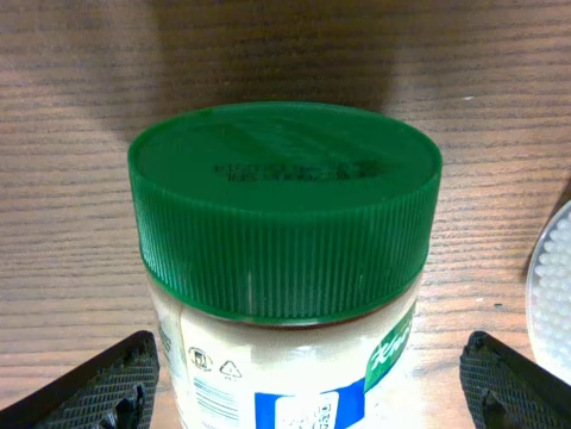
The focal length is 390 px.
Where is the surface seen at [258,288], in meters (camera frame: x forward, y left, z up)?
(0.064, 0.004, -0.012)

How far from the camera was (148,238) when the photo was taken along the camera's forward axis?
0.239 feet

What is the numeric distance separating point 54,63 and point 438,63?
4.19 inches

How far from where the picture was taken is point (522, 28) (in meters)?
0.102

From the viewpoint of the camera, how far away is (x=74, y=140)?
0.120m

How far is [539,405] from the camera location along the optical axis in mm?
62

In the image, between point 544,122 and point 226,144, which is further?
point 544,122

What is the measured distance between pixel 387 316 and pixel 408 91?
0.069 meters

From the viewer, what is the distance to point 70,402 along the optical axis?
0.212ft

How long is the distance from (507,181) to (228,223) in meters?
0.107

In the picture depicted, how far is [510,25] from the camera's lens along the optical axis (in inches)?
4.00

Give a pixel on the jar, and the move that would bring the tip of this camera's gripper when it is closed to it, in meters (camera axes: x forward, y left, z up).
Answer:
(281,238), offset (-0.035, 0.005, 0.030)

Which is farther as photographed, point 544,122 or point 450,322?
point 450,322

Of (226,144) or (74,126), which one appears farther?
(74,126)

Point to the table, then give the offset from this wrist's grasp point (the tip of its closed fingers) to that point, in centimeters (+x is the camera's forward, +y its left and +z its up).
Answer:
(22, 179), offset (3.1, 8.8, 4.5)

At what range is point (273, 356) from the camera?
0.232ft

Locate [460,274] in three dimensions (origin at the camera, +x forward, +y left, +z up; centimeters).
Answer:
(14.6, -6.8, -2.3)

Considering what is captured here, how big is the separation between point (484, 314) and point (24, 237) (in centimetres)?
17.8

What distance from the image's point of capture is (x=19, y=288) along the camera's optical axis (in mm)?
150
